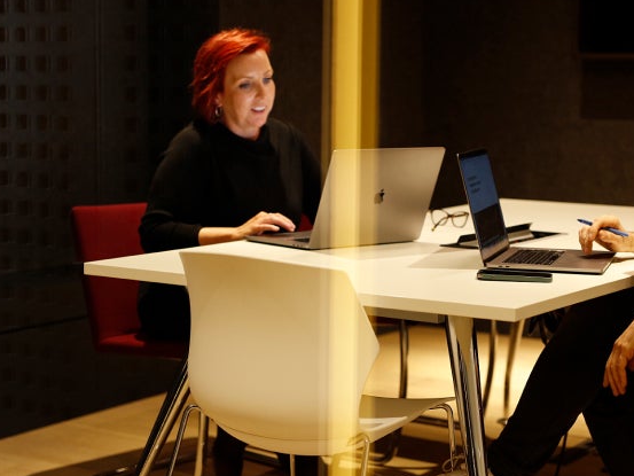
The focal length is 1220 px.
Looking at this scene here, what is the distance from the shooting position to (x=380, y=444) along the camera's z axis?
3.90 metres

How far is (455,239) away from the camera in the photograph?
3120mm

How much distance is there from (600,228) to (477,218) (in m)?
0.38

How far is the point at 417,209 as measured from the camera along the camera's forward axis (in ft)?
9.92

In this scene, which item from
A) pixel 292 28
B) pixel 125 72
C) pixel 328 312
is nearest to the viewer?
pixel 328 312

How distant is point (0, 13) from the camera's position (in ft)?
12.2

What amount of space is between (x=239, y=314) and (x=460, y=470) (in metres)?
0.68

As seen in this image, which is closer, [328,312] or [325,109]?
[328,312]

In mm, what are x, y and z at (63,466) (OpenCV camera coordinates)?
(-759, 684, 3653)

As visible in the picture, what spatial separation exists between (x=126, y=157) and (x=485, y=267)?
207 cm

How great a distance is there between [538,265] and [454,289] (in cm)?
33

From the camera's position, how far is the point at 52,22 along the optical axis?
12.8 ft

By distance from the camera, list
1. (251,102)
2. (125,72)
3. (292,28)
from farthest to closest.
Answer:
(292,28)
(125,72)
(251,102)

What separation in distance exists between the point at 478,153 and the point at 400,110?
3145 mm

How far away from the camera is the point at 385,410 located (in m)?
2.39

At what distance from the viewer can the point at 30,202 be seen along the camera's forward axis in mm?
3909

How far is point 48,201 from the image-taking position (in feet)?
13.1

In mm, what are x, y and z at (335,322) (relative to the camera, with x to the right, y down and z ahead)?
(31, 143, 2063)

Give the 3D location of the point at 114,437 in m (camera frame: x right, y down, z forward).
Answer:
(-0.66, 0.65, 3.99)

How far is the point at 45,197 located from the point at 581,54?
2716mm

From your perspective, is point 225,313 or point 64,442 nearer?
point 225,313

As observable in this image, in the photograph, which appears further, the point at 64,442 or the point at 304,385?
the point at 64,442

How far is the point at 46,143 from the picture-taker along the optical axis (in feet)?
13.0
